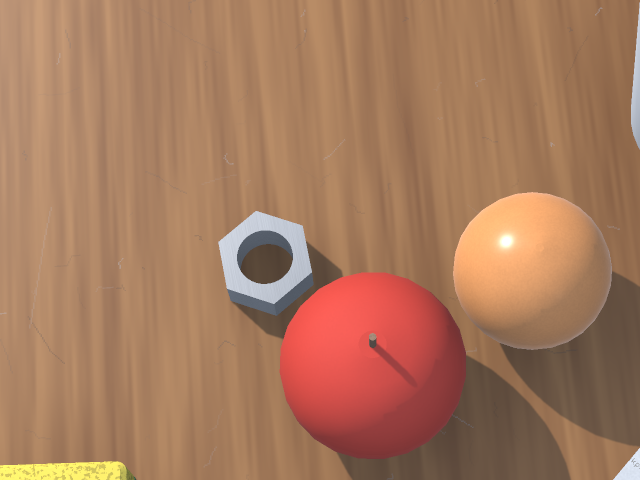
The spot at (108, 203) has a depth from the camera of 623 mm.
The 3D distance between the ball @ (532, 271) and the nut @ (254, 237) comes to 112 mm.
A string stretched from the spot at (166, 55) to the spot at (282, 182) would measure 72 mm.
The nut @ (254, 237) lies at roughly 605 mm from the camera.
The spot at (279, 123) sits 631 mm from the camera.
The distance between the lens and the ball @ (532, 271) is 552 mm.
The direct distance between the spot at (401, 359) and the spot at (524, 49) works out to 161 mm.
